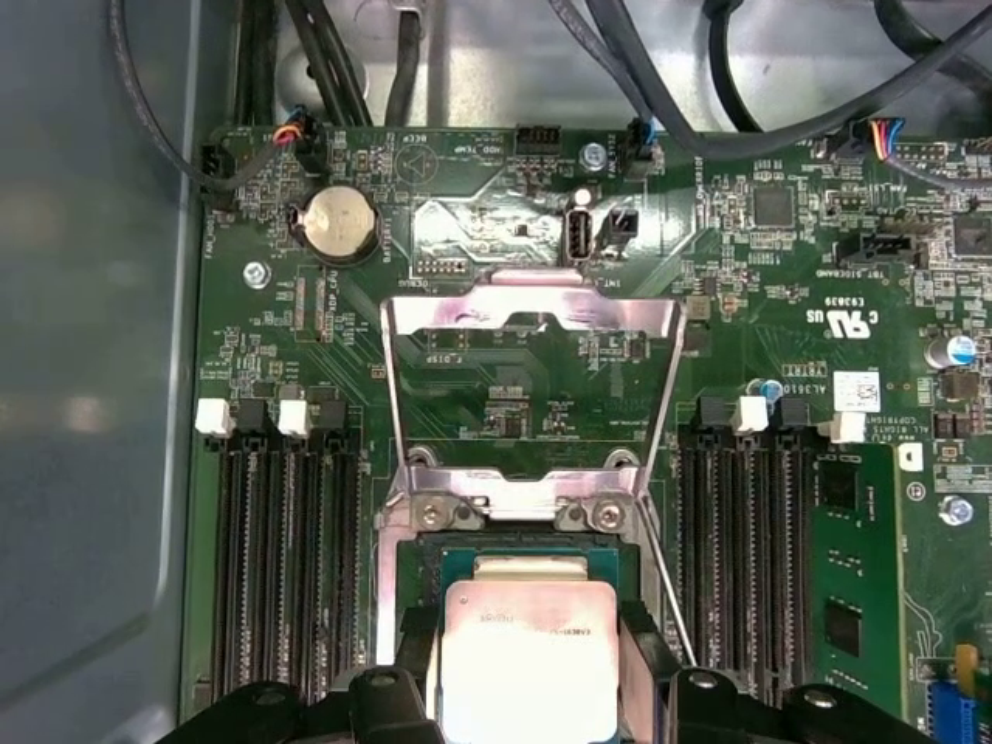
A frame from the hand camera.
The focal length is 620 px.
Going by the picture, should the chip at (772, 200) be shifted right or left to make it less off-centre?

Left.

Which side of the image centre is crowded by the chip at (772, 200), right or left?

Right.

